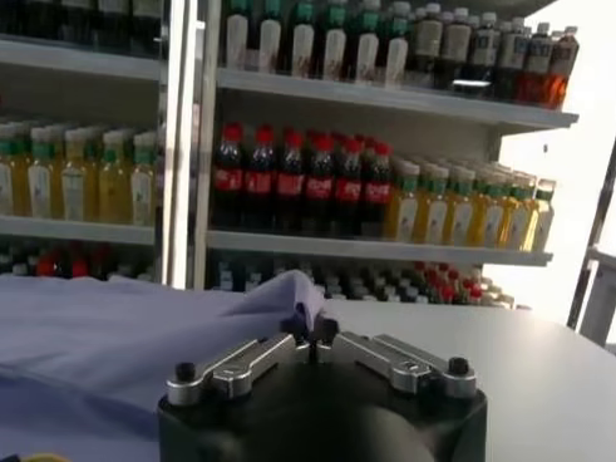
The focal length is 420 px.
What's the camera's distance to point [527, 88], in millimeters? 1031 mm
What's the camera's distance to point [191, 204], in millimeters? 886 mm
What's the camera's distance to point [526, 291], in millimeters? 1776 mm
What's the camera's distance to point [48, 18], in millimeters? 859 mm
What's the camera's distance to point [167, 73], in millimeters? 772 mm
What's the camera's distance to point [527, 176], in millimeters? 1123 mm
